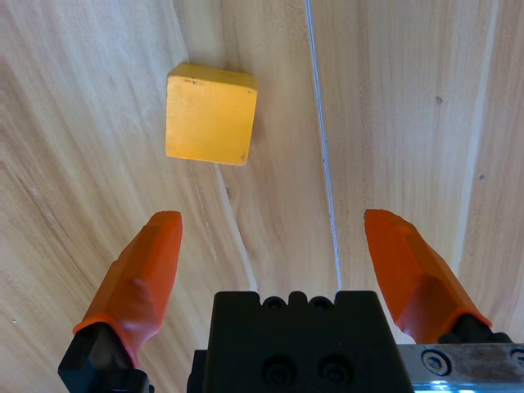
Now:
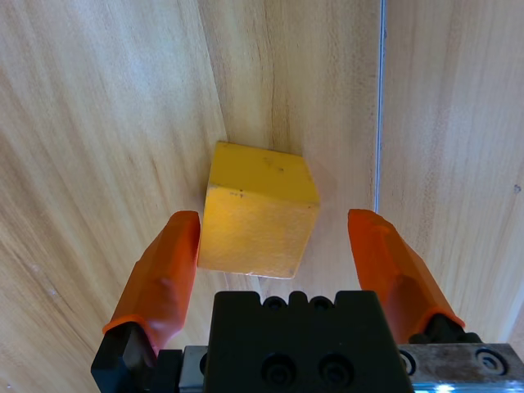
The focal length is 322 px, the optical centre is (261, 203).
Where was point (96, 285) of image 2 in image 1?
[87, 208]
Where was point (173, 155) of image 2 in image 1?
[145, 77]
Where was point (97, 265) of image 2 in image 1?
[87, 187]
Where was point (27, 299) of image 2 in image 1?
[28, 224]
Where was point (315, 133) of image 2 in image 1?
[261, 53]
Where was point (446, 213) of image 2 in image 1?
[383, 126]
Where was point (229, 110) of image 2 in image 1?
[188, 34]
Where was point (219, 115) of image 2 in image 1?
[181, 39]
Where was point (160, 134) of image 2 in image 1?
[134, 58]
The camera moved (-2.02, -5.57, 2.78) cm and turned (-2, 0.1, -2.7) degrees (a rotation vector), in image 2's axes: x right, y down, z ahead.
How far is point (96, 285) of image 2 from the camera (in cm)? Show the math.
Same point in image 1: (87, 208)
Lens distortion: small
Corrected for the turn = (87, 208) rotated by (2, -0.1, 2.7) degrees = (86, 189)
Parallax in y = 189 - 285 = -96 px
Pixels from centre = 189 - 203 = -14 px
Depth = (focal length × move down - pixels from centre × move ahead) / parallax = (322 × (-5.57) - (-14) × 2.78) / (-96) = (-1793.54 - (-38.92)) / (-96) = -1754.62 / (-96) = 18.3 cm
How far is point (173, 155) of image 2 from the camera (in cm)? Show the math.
Same point in image 1: (145, 77)
Lens distortion: small
Corrected for the turn = (145, 77) rotated by (2, -0.1, 2.7) degrees = (149, 58)
Parallax in y = 58 - 155 = -97 px
Pixels from centre = 58 - 203 = -145 px
Depth = (focal length × move down - pixels from centre × move ahead) / parallax = (322 × (-5.57) - (-145) × 2.78) / (-97) = (-1793.54 - (-403.1)) / (-97) = -1390.44 / (-97) = 14.3 cm
